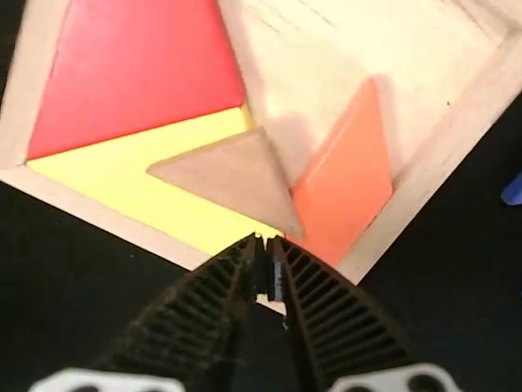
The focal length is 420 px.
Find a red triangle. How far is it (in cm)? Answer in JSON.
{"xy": [130, 59], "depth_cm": 11.2}
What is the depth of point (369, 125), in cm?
11.9
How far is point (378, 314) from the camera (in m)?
0.096
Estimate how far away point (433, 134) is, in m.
0.122
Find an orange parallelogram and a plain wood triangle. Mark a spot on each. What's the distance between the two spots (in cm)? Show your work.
Orange parallelogram: at (344, 184), depth ≈ 12.6 cm
Plain wood triangle: at (228, 170), depth ≈ 12.2 cm
Offset across the image ≈ 3.4 cm
Depth offset = 12.6 − 12.2 = 0.4 cm
Distance = √(offset across the image² + depth offset²) = √(3.4² + 0.4²) = 3.4 cm
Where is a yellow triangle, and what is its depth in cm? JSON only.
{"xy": [102, 175], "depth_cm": 12.8}
